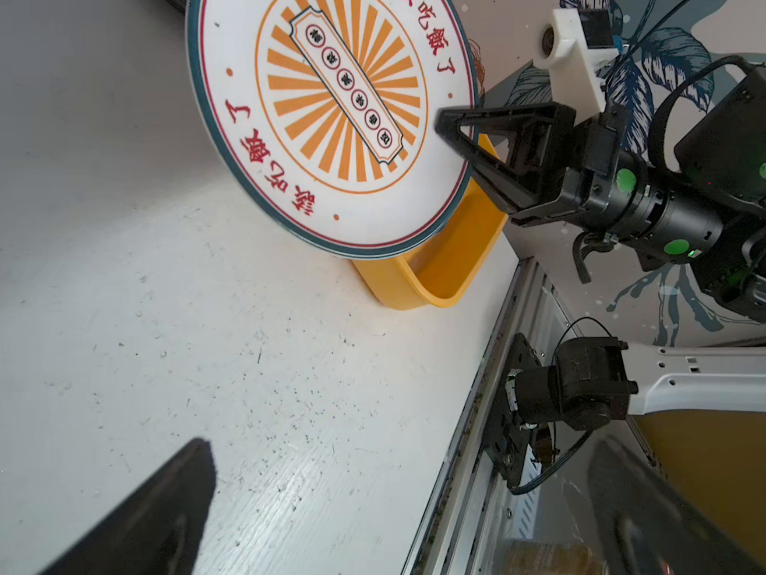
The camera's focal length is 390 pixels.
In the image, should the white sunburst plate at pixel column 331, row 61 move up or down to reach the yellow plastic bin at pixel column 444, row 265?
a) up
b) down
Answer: b)
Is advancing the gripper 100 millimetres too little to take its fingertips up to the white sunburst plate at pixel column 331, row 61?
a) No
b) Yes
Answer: b)
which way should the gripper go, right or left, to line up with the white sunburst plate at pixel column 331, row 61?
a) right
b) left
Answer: b)
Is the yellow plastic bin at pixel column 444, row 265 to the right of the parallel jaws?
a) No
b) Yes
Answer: b)
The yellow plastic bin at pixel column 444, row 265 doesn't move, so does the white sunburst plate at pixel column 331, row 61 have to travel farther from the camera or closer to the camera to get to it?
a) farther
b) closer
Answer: a)
